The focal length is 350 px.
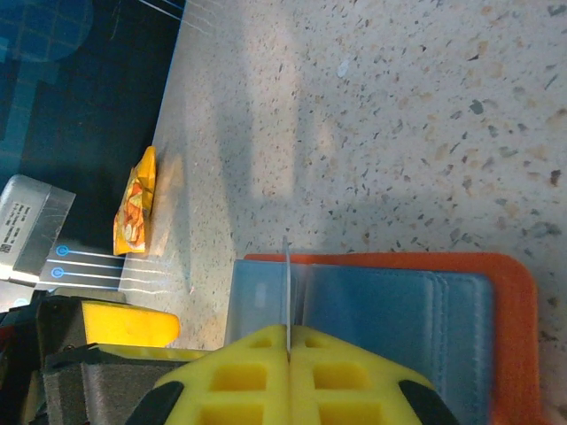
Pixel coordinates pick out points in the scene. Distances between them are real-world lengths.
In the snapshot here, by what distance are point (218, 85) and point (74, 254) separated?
17.09 inches

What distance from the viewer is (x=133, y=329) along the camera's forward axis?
0.740ft

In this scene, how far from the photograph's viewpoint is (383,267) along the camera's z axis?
11.0 cm

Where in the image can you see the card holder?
[399,323]

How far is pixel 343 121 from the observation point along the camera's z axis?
14.5 cm

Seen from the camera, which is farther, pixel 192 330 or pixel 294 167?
pixel 192 330

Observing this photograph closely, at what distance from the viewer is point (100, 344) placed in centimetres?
12.7

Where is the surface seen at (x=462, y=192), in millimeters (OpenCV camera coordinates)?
(49, -6, 94)

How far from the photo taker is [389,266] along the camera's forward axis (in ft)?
0.354

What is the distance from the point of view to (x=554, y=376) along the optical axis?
0.230 feet

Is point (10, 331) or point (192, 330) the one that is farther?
point (192, 330)

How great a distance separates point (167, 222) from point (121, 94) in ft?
1.114

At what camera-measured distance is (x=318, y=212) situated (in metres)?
0.147

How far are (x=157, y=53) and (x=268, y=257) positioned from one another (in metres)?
0.563

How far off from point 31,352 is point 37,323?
1.3 cm

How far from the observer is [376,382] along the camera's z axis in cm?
6.3

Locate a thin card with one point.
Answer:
[288,301]

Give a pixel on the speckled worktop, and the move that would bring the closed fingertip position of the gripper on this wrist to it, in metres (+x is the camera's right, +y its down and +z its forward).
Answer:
[399,106], offset (0.038, -0.073, 0.027)

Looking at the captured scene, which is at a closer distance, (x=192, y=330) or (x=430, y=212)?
(x=430, y=212)

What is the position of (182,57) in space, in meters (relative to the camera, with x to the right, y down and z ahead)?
(-0.139, -0.216, 0.471)
